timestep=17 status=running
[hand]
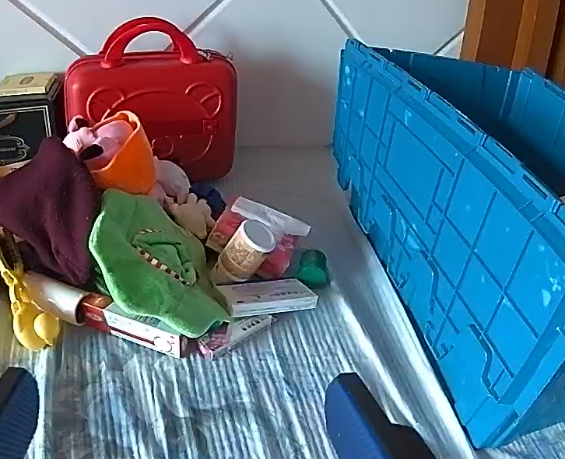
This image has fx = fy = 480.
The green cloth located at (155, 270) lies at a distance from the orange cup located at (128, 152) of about 16.7 cm.
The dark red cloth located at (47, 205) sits 51.6 cm from the camera.
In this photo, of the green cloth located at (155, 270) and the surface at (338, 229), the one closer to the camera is the green cloth located at (155, 270).
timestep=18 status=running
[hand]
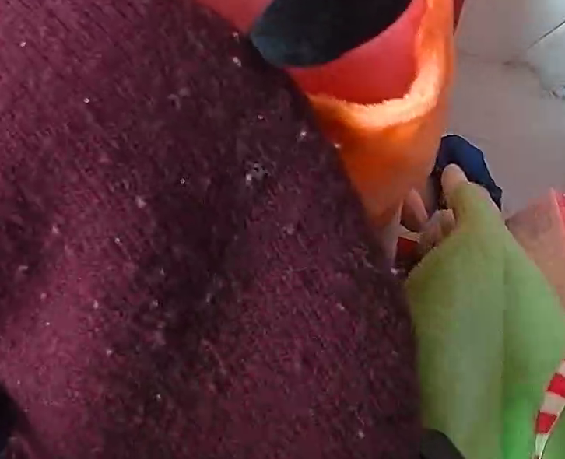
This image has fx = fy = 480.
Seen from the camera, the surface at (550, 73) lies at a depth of 63.3 cm.
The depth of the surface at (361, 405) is 7.7 cm.
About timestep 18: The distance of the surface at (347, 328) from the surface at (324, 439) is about 1.9 cm.
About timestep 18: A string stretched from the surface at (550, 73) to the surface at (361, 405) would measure 74.3 cm.
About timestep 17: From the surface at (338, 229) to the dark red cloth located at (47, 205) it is 46.4 cm.
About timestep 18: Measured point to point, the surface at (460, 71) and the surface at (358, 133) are 50.9 cm apart.
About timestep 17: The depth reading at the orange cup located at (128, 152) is 58.5 cm.
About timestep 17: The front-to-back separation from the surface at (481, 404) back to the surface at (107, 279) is 6.7 cm.
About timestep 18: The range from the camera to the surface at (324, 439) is 7.5 cm.
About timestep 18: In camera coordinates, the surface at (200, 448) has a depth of 7.6 cm.
